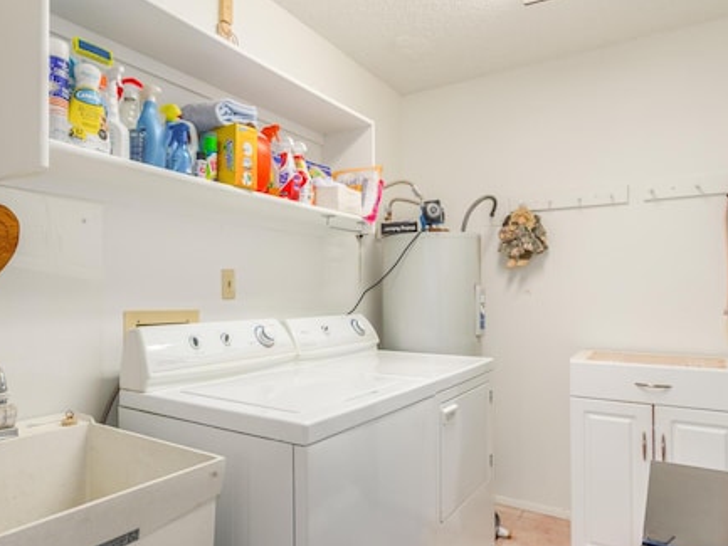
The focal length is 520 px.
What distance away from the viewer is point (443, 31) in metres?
2.51

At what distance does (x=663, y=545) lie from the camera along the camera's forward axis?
35.3 inches

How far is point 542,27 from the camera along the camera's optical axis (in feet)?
8.36

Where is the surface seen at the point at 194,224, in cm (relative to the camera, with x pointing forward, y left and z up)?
(173, 59, 17)

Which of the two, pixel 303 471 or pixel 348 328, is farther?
pixel 348 328

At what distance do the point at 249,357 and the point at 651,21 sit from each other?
2.32m

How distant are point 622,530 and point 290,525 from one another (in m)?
1.75

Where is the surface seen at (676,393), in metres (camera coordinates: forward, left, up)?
(2.18, -1.21, -0.48)

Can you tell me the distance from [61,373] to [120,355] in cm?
19

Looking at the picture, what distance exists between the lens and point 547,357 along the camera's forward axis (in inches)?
111

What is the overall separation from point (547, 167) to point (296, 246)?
4.76 ft

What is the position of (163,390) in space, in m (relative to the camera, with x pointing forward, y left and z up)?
(1.35, 0.55, -0.32)

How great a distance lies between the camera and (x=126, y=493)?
31.6 inches

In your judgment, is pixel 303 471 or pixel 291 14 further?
pixel 291 14

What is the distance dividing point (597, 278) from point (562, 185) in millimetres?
504

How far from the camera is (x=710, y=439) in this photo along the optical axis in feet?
6.99

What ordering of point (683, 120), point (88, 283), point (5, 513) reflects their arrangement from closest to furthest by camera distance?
point (5, 513)
point (88, 283)
point (683, 120)

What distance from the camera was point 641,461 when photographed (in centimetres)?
221

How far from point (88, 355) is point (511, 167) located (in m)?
2.36

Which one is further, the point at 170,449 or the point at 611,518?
the point at 611,518

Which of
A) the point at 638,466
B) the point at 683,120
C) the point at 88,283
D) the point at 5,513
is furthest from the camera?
the point at 683,120

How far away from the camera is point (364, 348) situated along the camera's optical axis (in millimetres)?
2310

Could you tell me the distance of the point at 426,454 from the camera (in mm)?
1554
